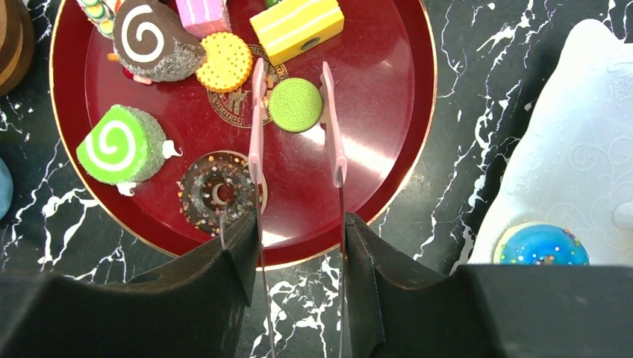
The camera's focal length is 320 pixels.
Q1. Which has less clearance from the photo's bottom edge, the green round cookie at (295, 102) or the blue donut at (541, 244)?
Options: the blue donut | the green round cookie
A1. the blue donut

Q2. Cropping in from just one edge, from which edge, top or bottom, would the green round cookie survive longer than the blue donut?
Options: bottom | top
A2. bottom

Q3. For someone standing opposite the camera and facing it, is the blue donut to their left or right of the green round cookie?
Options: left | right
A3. left

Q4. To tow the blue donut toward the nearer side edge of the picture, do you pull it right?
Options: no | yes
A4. yes

